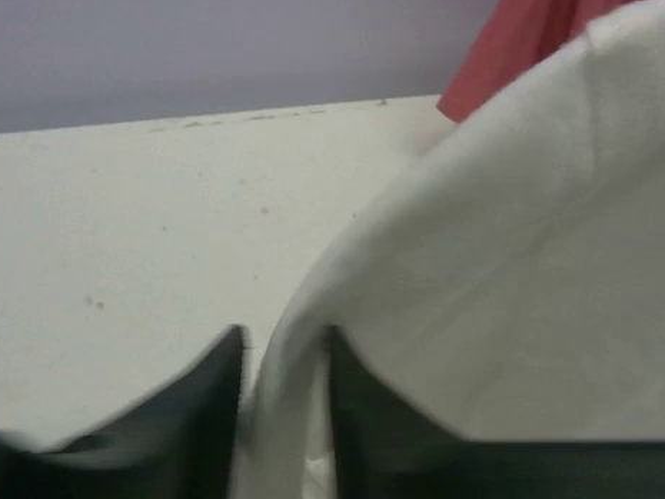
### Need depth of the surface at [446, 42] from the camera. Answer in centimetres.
71.0 cm.

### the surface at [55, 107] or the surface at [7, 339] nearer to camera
The surface at [7, 339].

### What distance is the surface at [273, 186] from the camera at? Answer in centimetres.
58.1 cm.

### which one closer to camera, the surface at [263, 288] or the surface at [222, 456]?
The surface at [222, 456].

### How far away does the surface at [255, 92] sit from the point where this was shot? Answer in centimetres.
67.7 cm.

